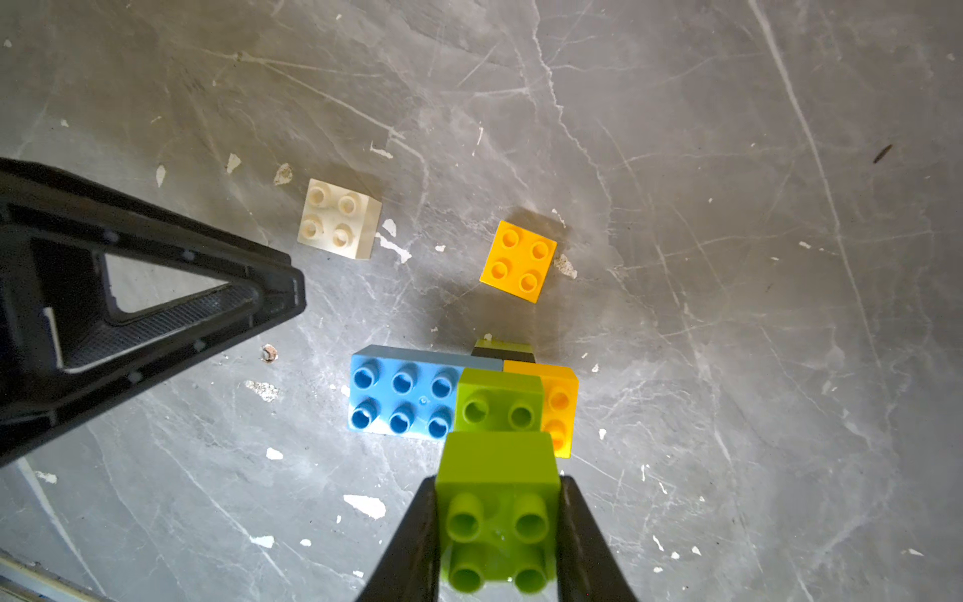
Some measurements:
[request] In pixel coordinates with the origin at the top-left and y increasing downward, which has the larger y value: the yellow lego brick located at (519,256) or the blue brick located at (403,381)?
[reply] the blue brick
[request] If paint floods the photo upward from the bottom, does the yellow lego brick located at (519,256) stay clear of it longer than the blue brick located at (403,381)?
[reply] yes
